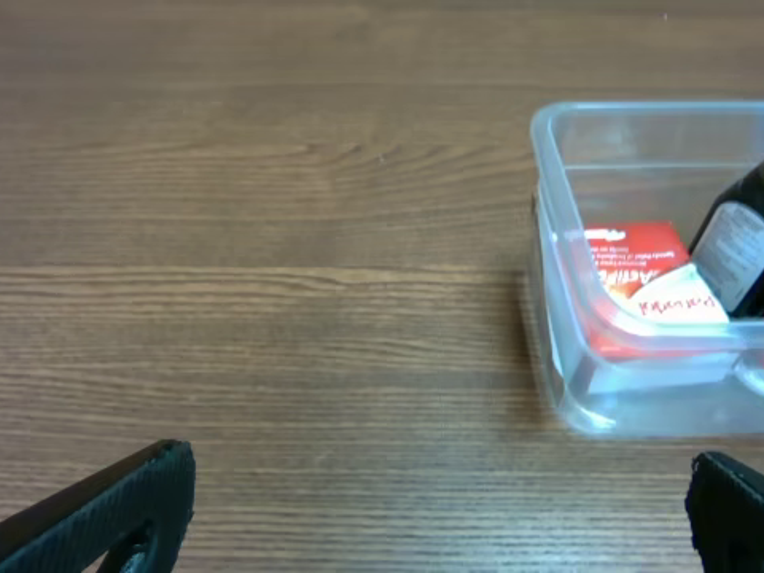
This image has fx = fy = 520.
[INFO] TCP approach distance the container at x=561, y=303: 0.11 m
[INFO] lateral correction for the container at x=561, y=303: right
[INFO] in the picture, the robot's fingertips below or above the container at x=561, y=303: below
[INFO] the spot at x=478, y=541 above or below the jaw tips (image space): below
